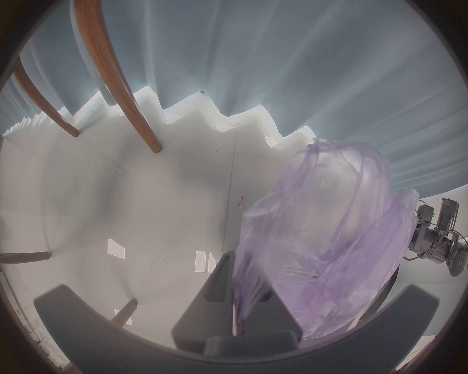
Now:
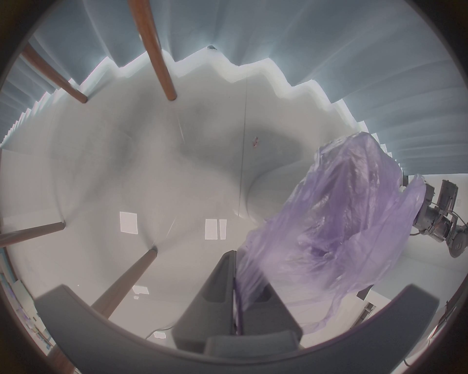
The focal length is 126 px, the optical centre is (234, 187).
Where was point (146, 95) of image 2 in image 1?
[134, 141]
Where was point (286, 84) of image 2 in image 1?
[277, 134]
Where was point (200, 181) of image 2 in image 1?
[181, 242]
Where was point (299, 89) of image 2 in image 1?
[292, 138]
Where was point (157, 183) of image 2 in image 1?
[138, 239]
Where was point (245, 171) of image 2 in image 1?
[229, 232]
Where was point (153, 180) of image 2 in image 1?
[134, 234]
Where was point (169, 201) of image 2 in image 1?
[149, 258]
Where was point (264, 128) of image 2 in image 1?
[252, 184]
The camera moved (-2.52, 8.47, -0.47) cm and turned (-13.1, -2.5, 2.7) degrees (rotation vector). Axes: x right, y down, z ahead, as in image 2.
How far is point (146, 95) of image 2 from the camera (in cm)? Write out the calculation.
In image 1: (134, 141)
Lens distortion: too large to triangulate
Depth ~ 26.3 cm
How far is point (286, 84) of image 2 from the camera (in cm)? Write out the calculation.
In image 1: (277, 134)
Lens distortion: too large to triangulate
Depth ~ 36.9 cm
